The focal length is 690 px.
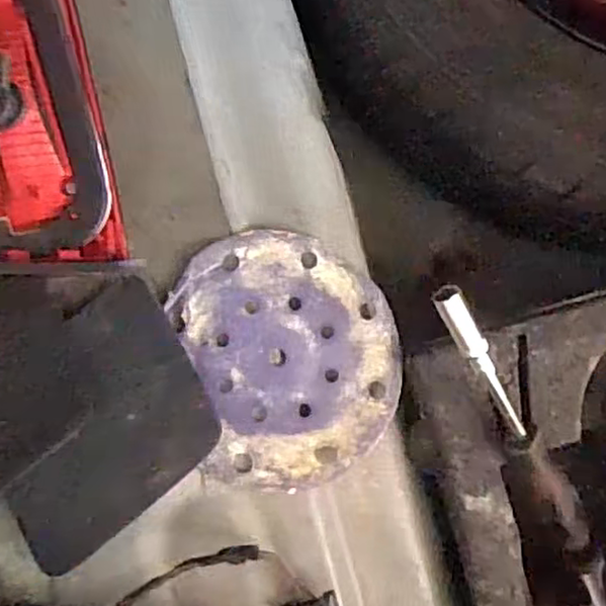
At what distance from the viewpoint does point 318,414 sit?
1.281 ft

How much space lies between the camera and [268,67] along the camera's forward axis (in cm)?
41.5

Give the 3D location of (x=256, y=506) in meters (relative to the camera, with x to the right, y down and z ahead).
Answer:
(-0.024, 0.109, 0.384)

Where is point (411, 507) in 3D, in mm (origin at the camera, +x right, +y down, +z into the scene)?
(64, 117, 407)

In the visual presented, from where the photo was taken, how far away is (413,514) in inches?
15.98

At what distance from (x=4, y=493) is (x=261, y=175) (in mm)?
220

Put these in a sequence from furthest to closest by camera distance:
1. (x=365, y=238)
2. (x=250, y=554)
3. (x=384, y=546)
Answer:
(x=365, y=238) → (x=384, y=546) → (x=250, y=554)

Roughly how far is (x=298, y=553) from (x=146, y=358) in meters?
0.133

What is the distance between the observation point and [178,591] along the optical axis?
15.15 inches

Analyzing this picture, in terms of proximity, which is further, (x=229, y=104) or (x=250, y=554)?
(x=229, y=104)

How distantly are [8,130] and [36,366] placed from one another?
127 mm

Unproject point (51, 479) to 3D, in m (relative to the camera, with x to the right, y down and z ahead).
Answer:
(-0.133, 0.092, 0.380)

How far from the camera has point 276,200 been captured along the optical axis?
0.405 m

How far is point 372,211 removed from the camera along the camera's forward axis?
0.594m

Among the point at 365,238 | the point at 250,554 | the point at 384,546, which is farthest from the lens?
the point at 365,238

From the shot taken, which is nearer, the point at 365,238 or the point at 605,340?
the point at 605,340

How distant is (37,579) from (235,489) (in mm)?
112

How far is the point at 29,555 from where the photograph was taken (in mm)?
380

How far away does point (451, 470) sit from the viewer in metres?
0.387

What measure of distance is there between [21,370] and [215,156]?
15.7cm

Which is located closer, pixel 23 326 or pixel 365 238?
pixel 23 326

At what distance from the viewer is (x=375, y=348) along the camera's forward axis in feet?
1.313

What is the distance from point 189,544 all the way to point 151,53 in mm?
279
